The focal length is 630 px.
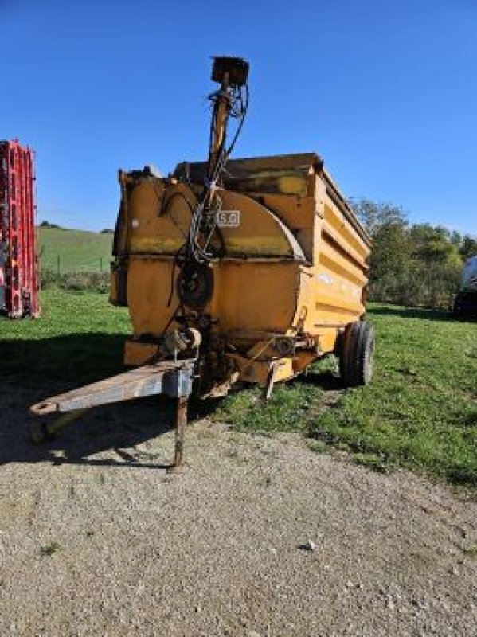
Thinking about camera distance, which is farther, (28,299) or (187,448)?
(28,299)

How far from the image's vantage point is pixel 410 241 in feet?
131

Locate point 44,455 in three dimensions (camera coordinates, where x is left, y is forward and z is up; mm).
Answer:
(1499, 4855, -1058)

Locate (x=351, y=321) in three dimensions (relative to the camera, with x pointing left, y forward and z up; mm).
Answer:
(-1580, 8758, -39)

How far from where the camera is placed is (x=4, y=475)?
439 centimetres

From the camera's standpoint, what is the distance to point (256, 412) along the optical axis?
628 cm

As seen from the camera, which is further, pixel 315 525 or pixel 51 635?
pixel 315 525

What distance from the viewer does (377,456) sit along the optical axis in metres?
5.28

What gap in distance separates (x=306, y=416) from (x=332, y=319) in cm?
135

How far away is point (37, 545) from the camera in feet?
11.4

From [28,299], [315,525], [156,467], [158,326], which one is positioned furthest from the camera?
[28,299]

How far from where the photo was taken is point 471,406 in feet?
23.3

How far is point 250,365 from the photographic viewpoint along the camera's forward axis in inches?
207

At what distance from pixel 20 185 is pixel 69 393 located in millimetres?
9142

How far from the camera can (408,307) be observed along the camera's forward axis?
26.3 meters

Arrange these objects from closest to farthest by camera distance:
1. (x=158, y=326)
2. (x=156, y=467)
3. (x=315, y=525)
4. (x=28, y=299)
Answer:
(x=315, y=525) < (x=156, y=467) < (x=158, y=326) < (x=28, y=299)

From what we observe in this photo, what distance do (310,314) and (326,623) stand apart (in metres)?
3.19

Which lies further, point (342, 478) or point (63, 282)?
point (63, 282)

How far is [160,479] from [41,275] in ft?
60.7

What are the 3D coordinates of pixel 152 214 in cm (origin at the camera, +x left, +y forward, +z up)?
(77, 558, 93)

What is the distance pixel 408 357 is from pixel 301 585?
7339 mm

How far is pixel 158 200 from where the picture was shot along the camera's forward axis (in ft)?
18.2

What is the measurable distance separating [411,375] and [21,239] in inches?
306
